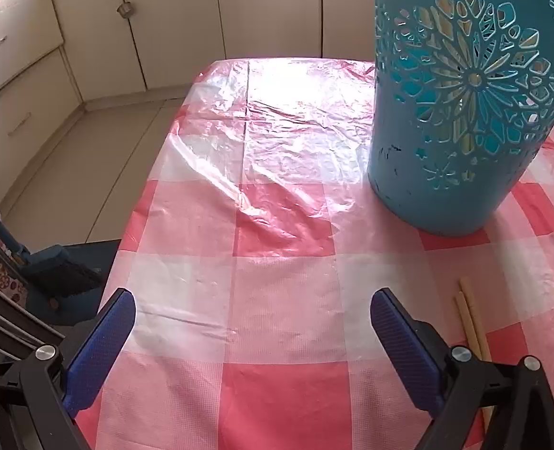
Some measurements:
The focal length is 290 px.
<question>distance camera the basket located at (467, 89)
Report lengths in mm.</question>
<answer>91 millimeters</answer>
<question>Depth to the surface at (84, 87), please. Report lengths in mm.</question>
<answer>1020 millimeters</answer>
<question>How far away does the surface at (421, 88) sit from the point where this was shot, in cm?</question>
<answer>10.8 centimeters</answer>
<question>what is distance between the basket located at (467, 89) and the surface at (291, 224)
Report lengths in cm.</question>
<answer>11.6 centimeters</answer>
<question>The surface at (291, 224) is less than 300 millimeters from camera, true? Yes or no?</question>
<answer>Yes</answer>
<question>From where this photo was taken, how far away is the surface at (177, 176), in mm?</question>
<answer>188 millimeters</answer>
